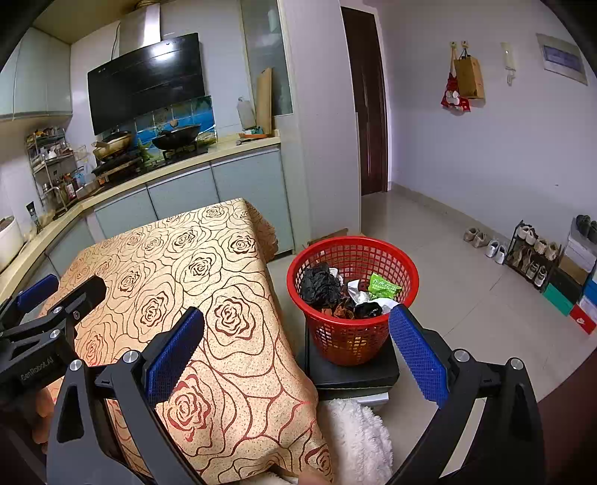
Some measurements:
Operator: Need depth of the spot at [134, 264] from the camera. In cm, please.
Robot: 43.2 cm
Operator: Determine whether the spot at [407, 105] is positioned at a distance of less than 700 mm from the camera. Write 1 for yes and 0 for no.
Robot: 0
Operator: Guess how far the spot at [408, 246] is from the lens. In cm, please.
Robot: 147.7 cm
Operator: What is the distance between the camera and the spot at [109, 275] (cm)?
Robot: 40.6 cm
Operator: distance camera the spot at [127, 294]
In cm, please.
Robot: 34.5 cm
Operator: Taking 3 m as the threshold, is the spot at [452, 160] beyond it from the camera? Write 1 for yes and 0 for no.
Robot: 0
